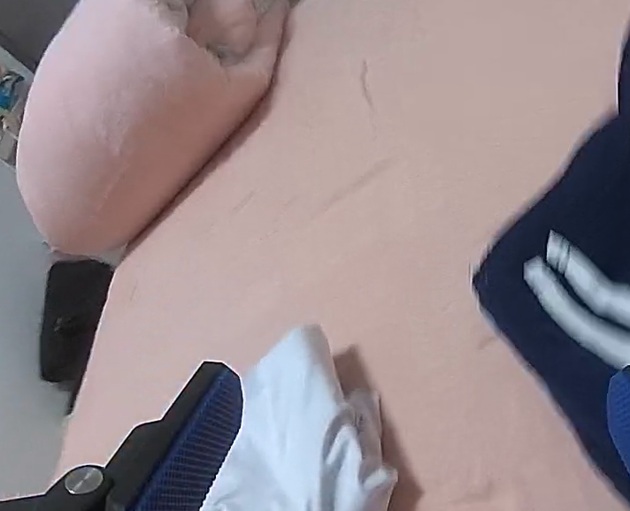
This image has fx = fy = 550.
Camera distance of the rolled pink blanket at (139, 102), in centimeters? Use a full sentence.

The range from the camera to the rolled pink blanket at (139, 102) is 86.7 centimeters.

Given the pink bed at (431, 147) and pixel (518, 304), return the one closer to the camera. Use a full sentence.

Depth-wise, of the pink bed at (431, 147) and pixel (518, 304), the nearer is pixel (518, 304).

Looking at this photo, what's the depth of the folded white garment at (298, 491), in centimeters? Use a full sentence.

Relative to the camera, the folded white garment at (298, 491) sits at a depth of 28.3 centimeters.

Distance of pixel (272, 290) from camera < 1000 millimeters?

yes

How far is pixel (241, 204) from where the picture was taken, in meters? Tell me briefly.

The camera is separated from pixel (241, 204) by 0.766 meters.

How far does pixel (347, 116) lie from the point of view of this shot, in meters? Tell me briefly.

The camera is separated from pixel (347, 116) by 0.651 meters.

